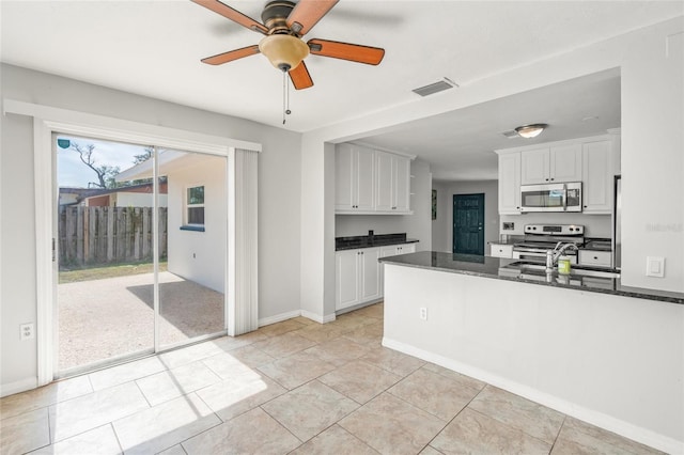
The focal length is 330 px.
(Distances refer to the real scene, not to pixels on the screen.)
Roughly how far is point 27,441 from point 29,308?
3.34ft

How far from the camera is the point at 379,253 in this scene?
16.4ft

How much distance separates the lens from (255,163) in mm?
3816

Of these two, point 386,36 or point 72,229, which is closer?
point 386,36

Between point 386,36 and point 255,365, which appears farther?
point 255,365

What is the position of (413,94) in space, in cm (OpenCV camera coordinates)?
(64, -120, 296)

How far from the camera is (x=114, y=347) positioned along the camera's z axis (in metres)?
3.07

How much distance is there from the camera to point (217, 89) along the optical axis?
2.88 metres

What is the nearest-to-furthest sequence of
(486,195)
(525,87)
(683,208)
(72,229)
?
(683,208) → (525,87) → (72,229) → (486,195)

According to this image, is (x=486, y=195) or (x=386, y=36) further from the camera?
(x=486, y=195)

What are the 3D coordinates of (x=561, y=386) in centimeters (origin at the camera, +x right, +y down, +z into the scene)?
(154, 111, 230)

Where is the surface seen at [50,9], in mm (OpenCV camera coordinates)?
(-1599, -1200, 1801)

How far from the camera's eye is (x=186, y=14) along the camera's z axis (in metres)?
1.83

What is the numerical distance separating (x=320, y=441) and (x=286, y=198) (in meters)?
2.89

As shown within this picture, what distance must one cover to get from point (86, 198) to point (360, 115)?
2.74 meters

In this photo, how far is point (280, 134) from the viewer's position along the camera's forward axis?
4.15 m

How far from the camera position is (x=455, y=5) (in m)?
1.75

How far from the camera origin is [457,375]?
9.21ft

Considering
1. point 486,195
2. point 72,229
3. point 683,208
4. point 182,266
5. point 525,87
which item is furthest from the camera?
point 486,195

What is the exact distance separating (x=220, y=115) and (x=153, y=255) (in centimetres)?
163

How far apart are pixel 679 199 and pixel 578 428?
4.98 ft

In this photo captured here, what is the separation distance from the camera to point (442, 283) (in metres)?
2.98

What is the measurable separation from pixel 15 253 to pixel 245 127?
7.60 feet
